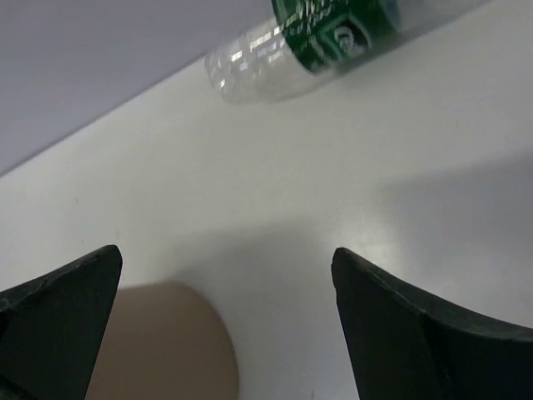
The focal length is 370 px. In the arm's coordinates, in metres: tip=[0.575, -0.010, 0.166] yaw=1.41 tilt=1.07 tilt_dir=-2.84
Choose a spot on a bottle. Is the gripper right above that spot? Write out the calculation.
Bottle: pixel (323, 26)
Spot straight below the gripper: (358, 241)
Error right in the image ≈ 0.003 m
Error up in the image ≈ 0.127 m
Image right, in the arm's axes = (cos(yaw), sin(yaw)) = (cos(1.41), sin(1.41)) = (0.160, 0.987)
Image up, in the arm's axes = (-sin(yaw), cos(yaw)) = (-0.987, 0.160)
Move = error right × image right + error up × image up = 0.003 × (0.160, 0.987) + 0.127 × (-0.987, 0.160) = (-0.125, 0.023) m
New position = tip + move = (0.575, -0.010) + (-0.125, 0.023) = (0.450, 0.013) m
Distance to move = √((-0.125)² + 0.023²) = 0.127 m
Lined up (within 0.02 m)? 0.127 ≥ 0.02, so no
